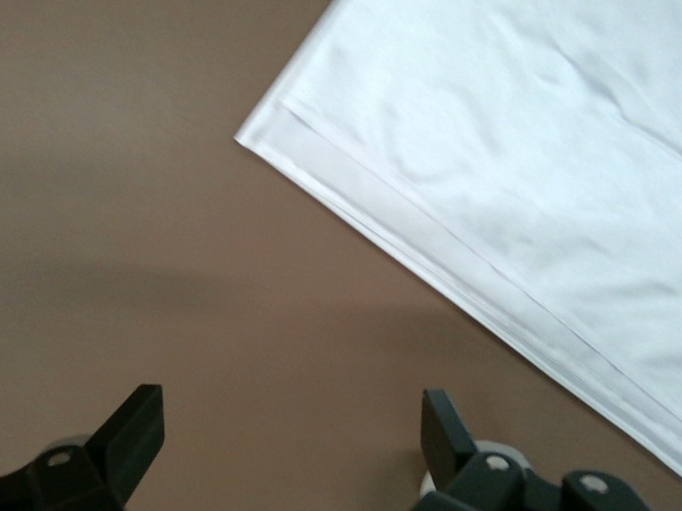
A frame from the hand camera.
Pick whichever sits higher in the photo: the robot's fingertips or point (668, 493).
The robot's fingertips
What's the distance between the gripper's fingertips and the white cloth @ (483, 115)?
Roughly 25.8 cm
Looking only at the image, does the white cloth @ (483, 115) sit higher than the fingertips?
Yes
